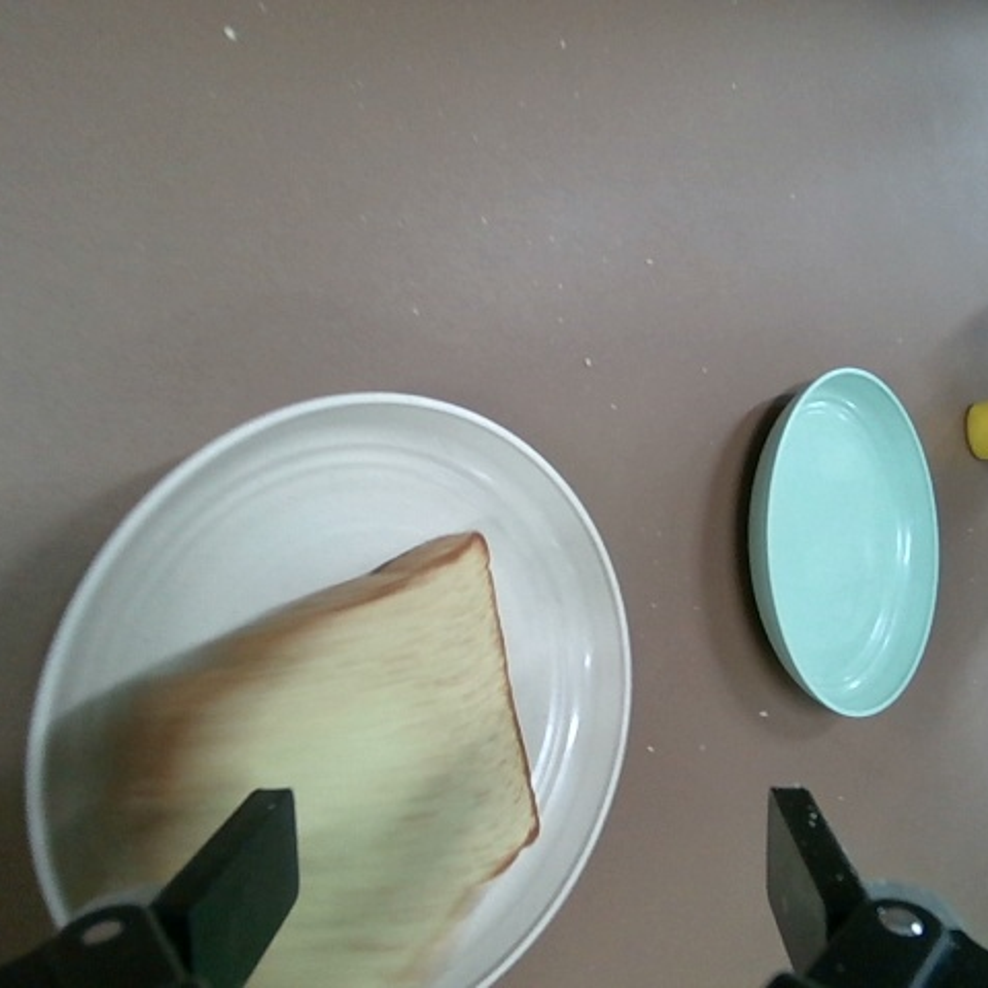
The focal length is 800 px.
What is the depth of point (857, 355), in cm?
52.7
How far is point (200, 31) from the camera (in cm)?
24.4
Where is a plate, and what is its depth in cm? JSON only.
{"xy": [840, 519], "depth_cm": 48.4}
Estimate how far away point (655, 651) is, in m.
0.373
